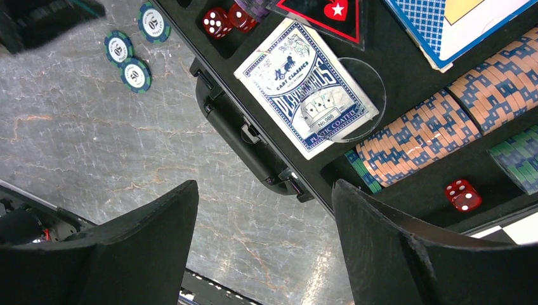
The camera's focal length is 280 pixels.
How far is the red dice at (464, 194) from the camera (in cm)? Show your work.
Physical size ≈ 1.8 cm
Opposite edges: (452, 203), (473, 188)
Size in pixels = √((473 − 452)² + (203 − 188)²) = 26 px
Depth = focal length × physical size / size in pixels = 280 × 1.8 / 26 = 19.4 cm
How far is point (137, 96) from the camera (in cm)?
32.7
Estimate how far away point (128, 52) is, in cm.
30.8
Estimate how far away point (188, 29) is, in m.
0.220
